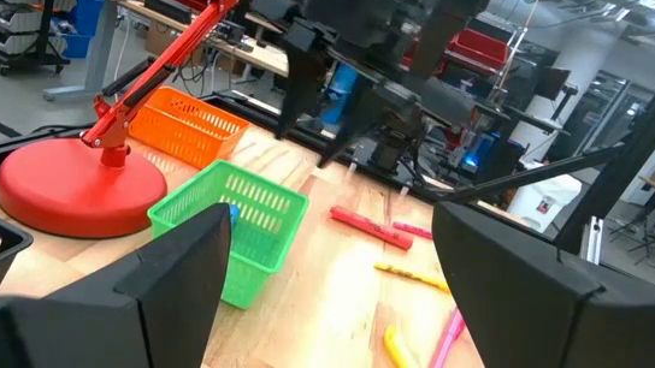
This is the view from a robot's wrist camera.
**Which side of the frame should the green bin at <271, 205> be slid toward to align with the gripper?**
right

**left or right: which way must the pink marker at <446, 344> shift to be centred horizontally in the frame?**
left

**To bring the pink marker at <446, 344> over to the green bin at <271, 205>, does the robot need to move it down or up in the image?**
up

